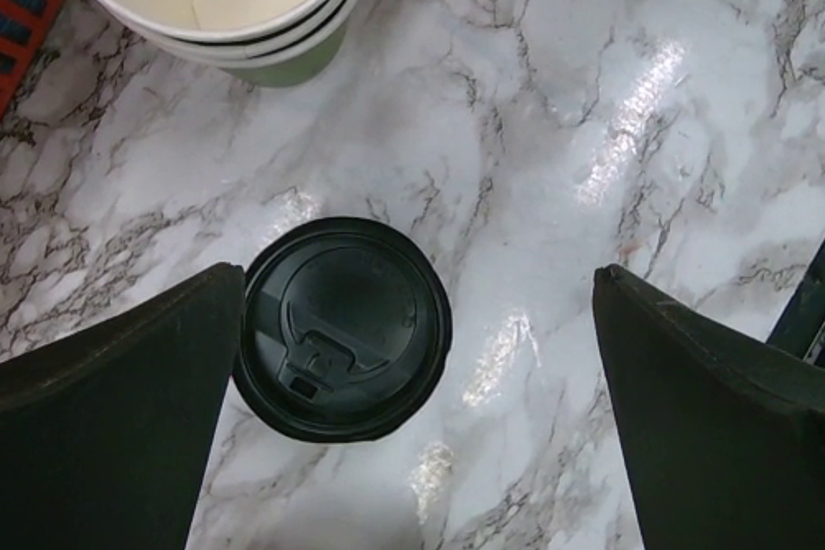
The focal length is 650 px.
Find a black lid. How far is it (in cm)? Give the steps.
Position in the image: (346, 328)
Edge pixels: (330, 442), (362, 219)
Size in pixels = sqrt((362 - 330)^2 + (442 - 219)^2) = 225 px
Physical size ≈ 9.3 cm
Distance = focal length * physical size / size in pixels = 650 * 9.3 / 225 = 26.9 cm
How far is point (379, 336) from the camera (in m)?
0.281
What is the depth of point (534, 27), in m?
0.328
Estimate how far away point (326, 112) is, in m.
0.314
